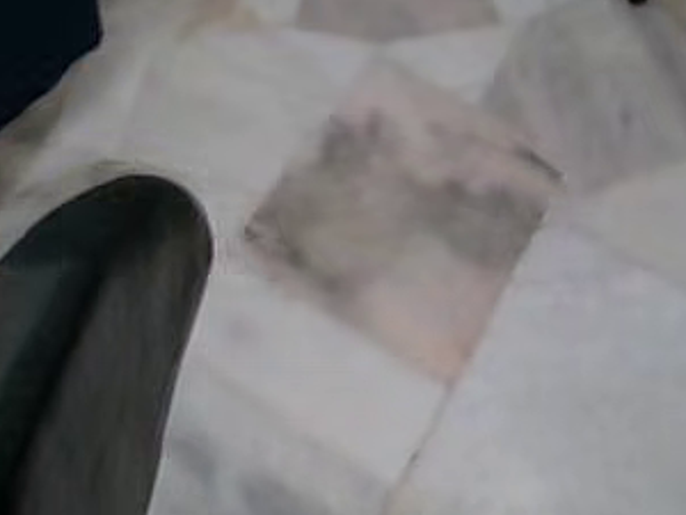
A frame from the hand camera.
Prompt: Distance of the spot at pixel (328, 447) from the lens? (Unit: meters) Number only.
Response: 0.847

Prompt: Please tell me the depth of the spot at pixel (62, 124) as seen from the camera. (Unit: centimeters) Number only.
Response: 124.4

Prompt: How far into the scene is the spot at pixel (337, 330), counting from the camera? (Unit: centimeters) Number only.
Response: 92.9

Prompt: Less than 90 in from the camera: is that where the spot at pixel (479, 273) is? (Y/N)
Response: Y.

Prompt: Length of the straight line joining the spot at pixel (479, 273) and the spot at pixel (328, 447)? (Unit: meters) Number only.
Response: 0.237

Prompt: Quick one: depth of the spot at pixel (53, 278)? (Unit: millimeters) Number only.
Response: 74

